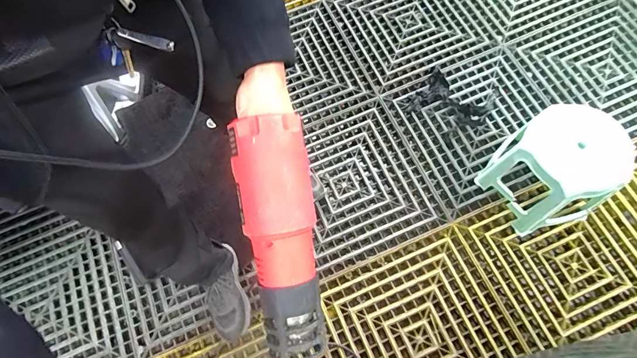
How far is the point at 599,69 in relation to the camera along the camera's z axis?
1.191 meters

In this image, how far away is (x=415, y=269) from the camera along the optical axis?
1105 millimetres

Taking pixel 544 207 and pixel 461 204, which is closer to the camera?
pixel 544 207

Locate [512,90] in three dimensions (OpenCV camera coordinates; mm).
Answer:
(649, -296, 1268)

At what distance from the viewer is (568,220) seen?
1.009 metres

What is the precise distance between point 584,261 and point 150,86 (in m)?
1.436

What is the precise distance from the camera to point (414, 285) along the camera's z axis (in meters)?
1.089

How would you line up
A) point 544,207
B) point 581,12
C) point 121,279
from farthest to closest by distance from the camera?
point 581,12 > point 121,279 > point 544,207

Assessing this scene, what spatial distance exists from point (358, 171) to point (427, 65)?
1.536ft

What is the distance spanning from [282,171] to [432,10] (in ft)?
4.316

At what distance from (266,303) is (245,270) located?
807 millimetres

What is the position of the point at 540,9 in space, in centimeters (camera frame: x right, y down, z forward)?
(78.0, -59.5, 132.6)

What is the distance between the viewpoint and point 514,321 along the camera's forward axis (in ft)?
3.291

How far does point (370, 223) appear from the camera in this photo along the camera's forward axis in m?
1.180

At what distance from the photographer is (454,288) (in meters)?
1.068

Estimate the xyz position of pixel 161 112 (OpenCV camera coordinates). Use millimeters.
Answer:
(-503, -213, 1209)

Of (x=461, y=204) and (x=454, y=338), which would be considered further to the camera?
(x=461, y=204)

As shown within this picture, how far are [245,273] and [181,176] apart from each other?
0.361 metres

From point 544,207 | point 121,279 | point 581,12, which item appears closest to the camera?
point 544,207

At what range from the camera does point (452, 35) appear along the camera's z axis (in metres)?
1.375

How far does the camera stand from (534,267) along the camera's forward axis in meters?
1.052

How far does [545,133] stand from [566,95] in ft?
1.217

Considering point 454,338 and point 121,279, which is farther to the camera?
point 121,279
